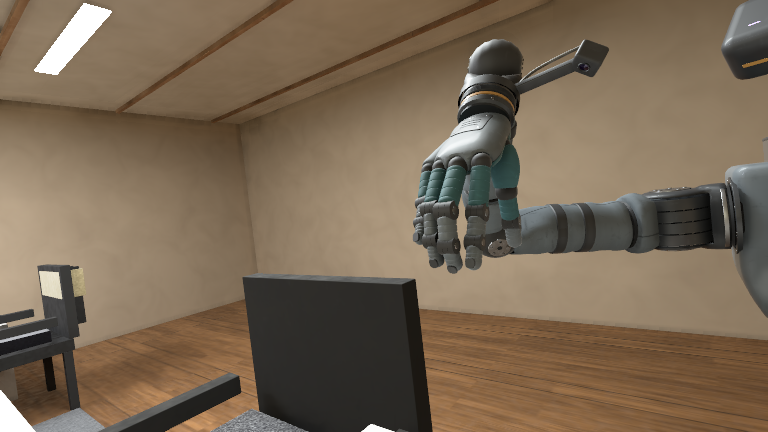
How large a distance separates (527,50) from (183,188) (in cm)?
456.5

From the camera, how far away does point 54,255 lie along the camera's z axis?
4.154 metres

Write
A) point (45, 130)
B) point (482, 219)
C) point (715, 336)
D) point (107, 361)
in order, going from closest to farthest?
point (482, 219), point (715, 336), point (107, 361), point (45, 130)

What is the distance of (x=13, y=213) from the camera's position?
3925 millimetres

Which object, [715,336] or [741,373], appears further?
[715,336]

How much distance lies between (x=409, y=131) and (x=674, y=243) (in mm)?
3693

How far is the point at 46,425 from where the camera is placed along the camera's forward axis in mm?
2484

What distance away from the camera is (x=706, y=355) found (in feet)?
8.058

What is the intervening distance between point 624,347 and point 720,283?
79.8 centimetres

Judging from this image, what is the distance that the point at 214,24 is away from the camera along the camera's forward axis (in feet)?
9.608

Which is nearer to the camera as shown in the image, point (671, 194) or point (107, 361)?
point (671, 194)

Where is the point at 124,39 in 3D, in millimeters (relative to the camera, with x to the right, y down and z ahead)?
(-2022, -1375, 2998)

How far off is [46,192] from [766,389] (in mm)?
6134

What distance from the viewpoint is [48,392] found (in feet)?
10.148

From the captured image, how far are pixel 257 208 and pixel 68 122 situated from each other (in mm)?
2453

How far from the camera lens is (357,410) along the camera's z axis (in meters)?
1.045

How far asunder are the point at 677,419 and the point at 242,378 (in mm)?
2727

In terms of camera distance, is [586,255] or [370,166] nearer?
[586,255]

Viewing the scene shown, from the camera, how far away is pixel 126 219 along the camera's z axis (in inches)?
185.58

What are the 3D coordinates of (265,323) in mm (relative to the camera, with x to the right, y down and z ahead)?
(-391, 355, 1271)

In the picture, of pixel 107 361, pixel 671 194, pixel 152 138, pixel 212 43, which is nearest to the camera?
pixel 671 194

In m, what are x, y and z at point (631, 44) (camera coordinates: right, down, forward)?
(1.843, -1.277, 2.866)

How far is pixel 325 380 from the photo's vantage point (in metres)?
1.114
